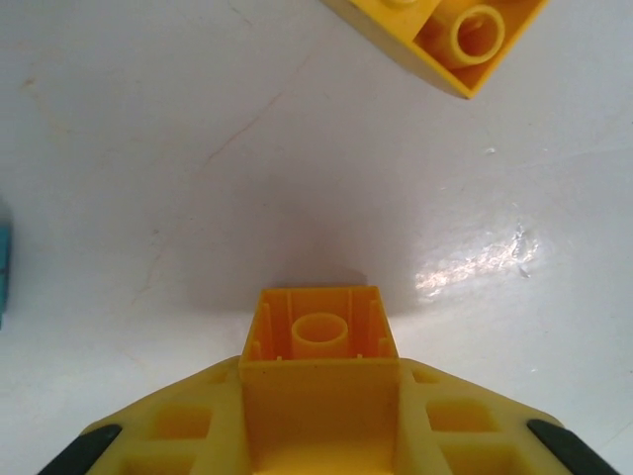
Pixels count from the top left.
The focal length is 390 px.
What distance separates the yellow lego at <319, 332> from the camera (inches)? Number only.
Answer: 3.9
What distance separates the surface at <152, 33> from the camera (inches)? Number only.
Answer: 3.4
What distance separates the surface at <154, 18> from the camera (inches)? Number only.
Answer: 3.4
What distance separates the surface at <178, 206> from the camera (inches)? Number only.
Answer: 4.0
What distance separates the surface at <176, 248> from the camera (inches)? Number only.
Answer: 4.1
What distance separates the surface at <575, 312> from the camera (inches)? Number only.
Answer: 4.3
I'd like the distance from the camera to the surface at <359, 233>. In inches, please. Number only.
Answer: 4.0
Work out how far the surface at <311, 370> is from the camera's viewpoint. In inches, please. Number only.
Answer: 3.2
